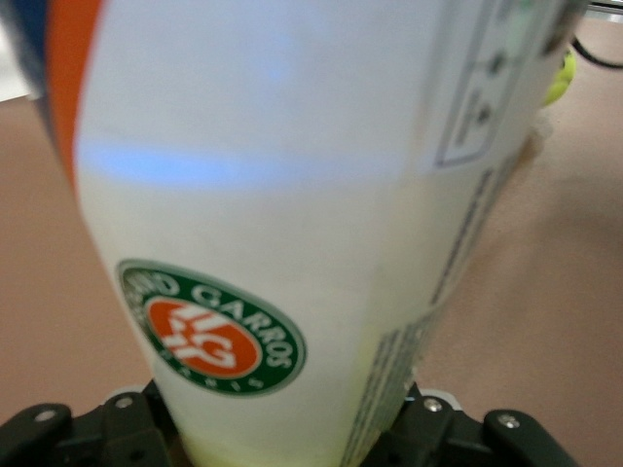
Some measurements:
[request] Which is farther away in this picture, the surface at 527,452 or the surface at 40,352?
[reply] surface at 40,352
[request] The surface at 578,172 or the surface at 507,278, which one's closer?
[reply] surface at 507,278
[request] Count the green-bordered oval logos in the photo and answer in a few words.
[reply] One oval logo
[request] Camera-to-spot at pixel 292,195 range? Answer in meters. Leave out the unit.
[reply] 0.053
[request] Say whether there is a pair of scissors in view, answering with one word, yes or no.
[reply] No
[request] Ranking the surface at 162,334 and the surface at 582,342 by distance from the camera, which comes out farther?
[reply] surface at 582,342
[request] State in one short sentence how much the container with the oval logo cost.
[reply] I can't tell its price from the photo.
